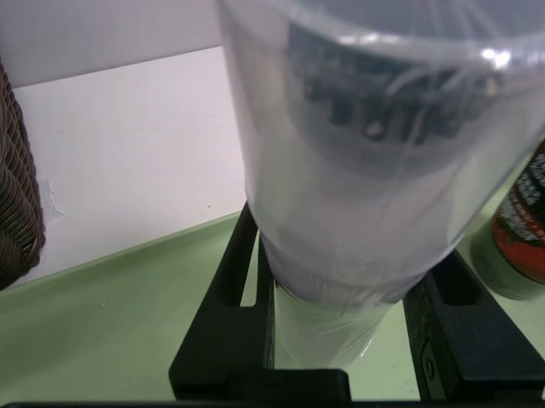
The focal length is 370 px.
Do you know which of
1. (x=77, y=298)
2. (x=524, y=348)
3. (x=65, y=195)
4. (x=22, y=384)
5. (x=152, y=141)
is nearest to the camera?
(x=524, y=348)

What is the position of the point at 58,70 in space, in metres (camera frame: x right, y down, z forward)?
(-0.154, -0.097, 0.276)

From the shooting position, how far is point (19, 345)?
0.18 metres

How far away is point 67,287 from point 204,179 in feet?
0.31

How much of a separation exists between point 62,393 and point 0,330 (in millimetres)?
46

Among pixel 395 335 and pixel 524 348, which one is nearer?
pixel 524 348

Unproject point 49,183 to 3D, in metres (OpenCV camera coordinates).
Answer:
(-0.135, -0.012, 0.231)

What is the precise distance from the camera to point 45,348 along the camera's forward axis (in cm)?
17.9

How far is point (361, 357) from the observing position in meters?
0.17

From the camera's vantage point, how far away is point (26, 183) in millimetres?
189

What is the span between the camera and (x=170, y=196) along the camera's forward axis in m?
0.23

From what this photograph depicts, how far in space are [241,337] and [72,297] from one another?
15.5cm

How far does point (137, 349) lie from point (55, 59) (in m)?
0.21

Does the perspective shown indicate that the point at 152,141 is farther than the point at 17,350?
Yes

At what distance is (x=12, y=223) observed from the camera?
0.17m

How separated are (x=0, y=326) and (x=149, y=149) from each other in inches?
4.88

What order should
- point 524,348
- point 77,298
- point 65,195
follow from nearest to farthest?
point 524,348
point 77,298
point 65,195

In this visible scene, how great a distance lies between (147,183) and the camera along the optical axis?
232 mm

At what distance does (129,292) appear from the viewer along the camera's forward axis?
0.634 ft

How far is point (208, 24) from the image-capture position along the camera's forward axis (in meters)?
0.29

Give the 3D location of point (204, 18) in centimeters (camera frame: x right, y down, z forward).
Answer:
(-5.2, -14.1, 28.4)

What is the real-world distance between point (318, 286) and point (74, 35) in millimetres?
269

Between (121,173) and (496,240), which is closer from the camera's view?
(496,240)
